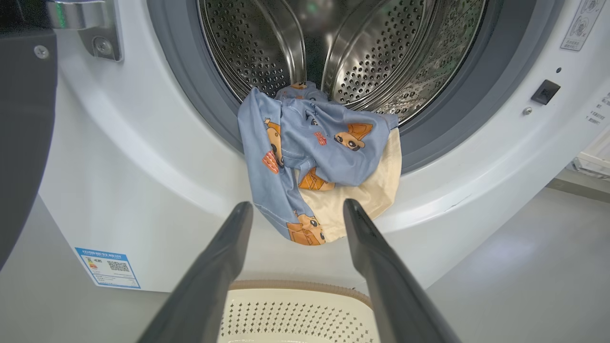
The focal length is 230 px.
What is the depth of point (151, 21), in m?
0.165
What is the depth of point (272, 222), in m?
0.210
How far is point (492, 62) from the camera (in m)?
0.223
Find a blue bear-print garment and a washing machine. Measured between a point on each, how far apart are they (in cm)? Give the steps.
Blue bear-print garment: pixel (306, 135), depth ≈ 21.8 cm
Washing machine: pixel (486, 69), depth ≈ 22.9 cm
Difference in the image plane ≈ 19.5 cm
Depth difference = 22.9 − 21.8 = 1.1 cm
Straight-line distance = √(difference in the image plane² + depth difference²) = √(19.5² + 1.1²) = 19.5 cm
